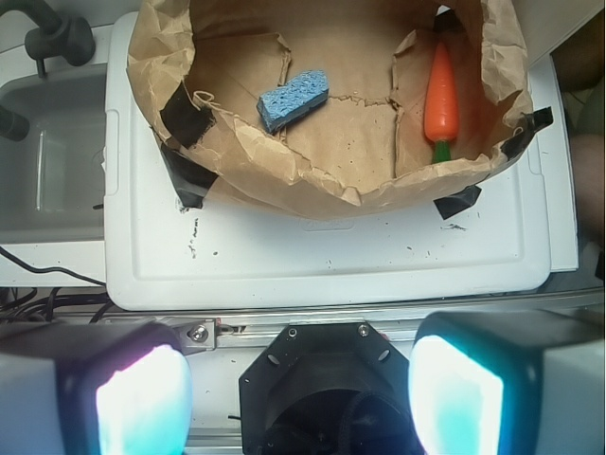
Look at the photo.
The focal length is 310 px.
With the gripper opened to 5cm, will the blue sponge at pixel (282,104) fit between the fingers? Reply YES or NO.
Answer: YES.
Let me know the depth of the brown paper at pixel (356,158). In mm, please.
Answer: Close to 283mm.
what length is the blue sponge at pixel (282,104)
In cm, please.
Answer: Best guess, 7cm.
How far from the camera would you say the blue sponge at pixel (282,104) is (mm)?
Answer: The camera is 257mm from the blue sponge at pixel (282,104).
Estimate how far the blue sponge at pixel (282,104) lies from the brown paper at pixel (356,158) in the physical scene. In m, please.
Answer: I'd say 0.08m.
